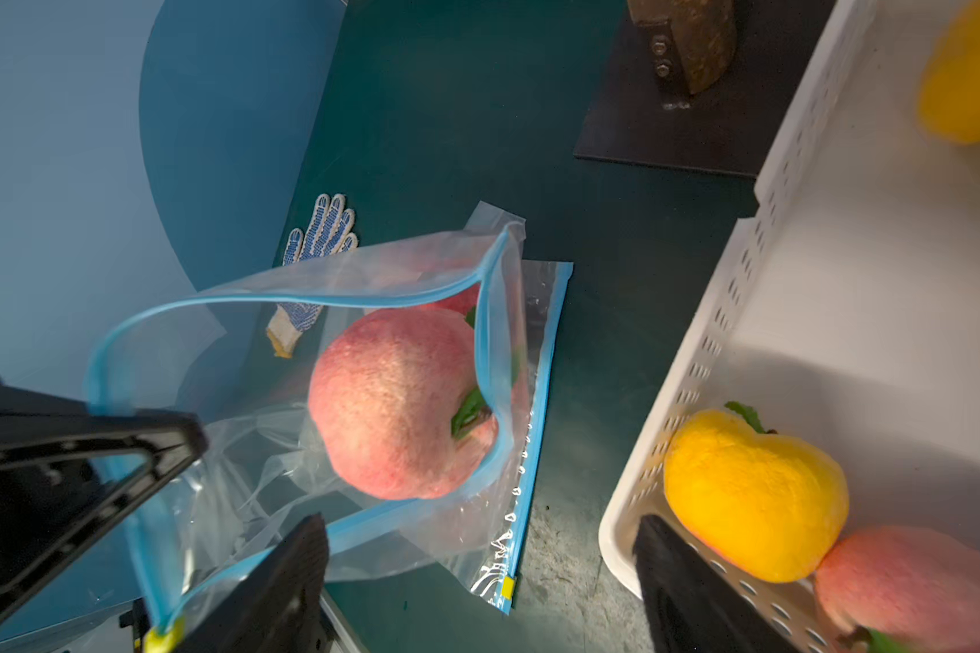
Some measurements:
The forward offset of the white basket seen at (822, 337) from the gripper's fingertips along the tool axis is 132 millimeters.
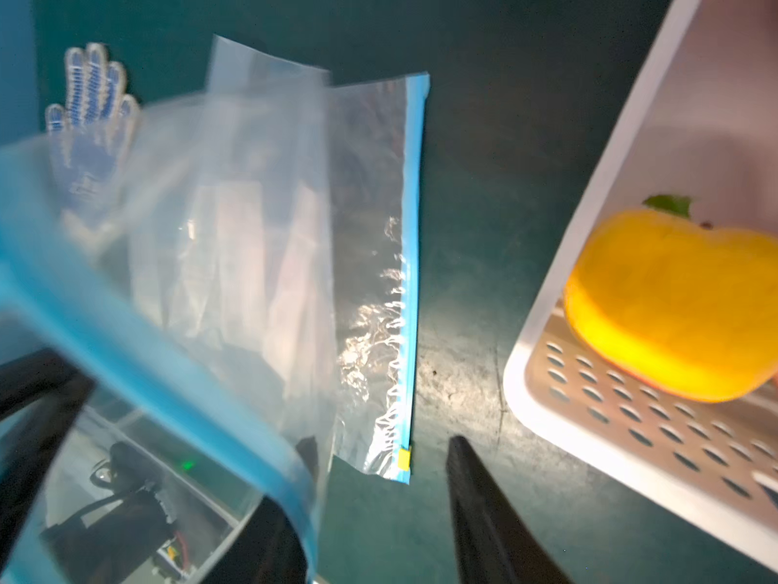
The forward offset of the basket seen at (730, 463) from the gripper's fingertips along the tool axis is 19 millimeters.
